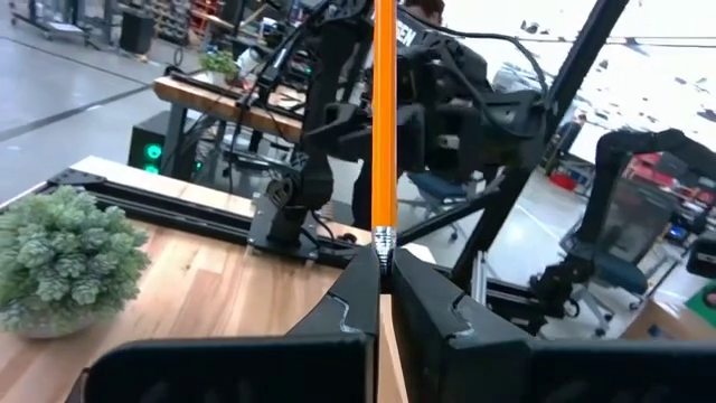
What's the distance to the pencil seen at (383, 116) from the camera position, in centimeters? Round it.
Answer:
approximately 12 centimeters
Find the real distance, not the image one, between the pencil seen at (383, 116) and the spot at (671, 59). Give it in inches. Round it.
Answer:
approximately 224 inches
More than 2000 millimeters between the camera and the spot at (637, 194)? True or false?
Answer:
true
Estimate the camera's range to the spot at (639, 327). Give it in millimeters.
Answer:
approximately 2577 millimeters
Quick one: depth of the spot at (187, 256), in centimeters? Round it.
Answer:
approximately 55 centimeters
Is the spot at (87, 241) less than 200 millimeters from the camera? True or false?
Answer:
false
